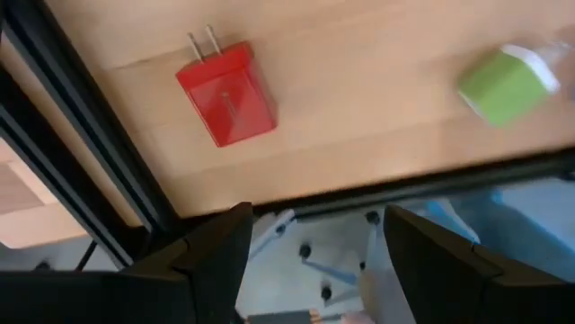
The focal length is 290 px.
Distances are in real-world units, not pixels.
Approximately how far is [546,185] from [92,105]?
1.196ft

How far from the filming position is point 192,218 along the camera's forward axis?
27.6 centimetres

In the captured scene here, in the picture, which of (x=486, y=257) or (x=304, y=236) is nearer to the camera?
(x=486, y=257)

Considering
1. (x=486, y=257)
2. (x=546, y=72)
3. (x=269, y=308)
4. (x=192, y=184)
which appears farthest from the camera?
(x=269, y=308)

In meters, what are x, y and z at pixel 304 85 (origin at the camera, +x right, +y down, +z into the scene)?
(0.010, -0.056, 0.203)

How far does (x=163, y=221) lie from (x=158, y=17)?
16.7 centimetres

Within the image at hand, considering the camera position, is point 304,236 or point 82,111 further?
point 304,236

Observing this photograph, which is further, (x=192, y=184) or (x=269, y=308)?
(x=269, y=308)

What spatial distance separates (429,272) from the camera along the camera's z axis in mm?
76

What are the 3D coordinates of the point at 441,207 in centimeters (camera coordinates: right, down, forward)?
(13.6, 3.8, 26.0)

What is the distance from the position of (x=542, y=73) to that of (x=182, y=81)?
0.694ft

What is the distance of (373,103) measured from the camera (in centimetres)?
21.0

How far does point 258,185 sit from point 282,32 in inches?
4.93

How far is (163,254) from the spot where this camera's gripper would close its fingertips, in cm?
5.8

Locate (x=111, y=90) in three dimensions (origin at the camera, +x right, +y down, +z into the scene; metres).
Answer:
(-0.128, -0.054, 0.207)

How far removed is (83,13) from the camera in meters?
0.179

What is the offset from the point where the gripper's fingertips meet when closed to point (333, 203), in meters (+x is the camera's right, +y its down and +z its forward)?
(0.029, 0.016, 0.151)

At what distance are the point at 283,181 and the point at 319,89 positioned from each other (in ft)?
0.280

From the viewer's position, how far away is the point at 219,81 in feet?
0.593

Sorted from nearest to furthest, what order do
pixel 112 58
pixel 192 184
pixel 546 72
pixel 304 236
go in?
1. pixel 546 72
2. pixel 112 58
3. pixel 192 184
4. pixel 304 236

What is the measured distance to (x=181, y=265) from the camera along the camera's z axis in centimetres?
6.1

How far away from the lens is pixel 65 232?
287 mm

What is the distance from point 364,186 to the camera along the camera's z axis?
25.5 centimetres

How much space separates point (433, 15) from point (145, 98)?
20.1 cm

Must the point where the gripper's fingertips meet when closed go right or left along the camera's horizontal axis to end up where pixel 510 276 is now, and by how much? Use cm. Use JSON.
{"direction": "right", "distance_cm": 3.3}

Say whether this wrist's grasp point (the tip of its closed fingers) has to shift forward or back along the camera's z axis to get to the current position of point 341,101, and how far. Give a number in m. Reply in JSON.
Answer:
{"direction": "forward", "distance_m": 0.100}

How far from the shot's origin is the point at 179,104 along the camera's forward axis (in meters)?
0.212
